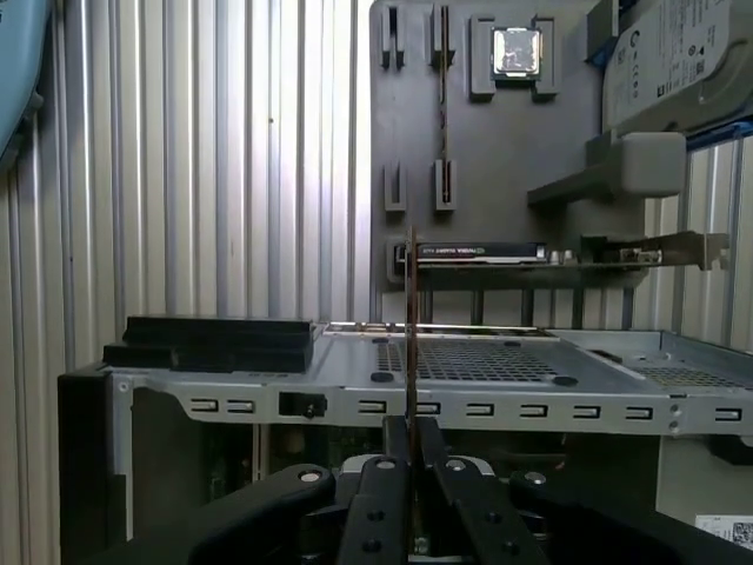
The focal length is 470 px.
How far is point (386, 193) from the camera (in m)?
0.329
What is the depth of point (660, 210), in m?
0.353
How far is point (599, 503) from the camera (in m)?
0.094
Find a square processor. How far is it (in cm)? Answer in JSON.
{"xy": [515, 58], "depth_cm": 32.7}
